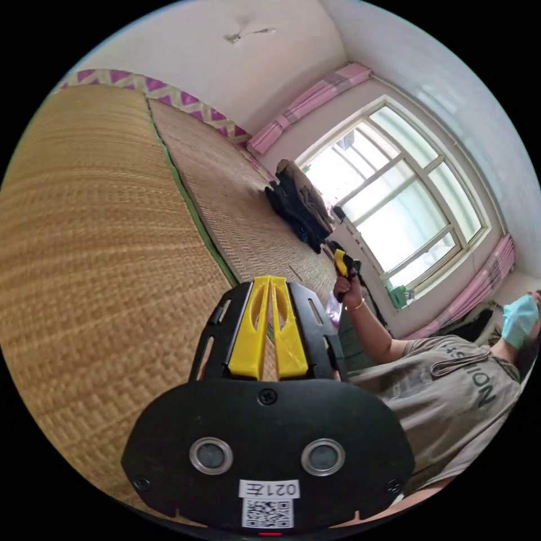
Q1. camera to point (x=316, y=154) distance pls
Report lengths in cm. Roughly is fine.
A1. Close to 172 cm.

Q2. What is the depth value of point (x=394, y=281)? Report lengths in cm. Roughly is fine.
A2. I'd say 167 cm.

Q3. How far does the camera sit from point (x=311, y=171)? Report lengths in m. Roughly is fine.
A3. Estimated at 1.85 m.

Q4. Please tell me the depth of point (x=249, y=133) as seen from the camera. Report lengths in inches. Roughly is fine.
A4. Looks like 70 in.

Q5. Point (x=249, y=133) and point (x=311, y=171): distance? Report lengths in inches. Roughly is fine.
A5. 44 in or so.

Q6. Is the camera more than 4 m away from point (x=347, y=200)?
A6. no

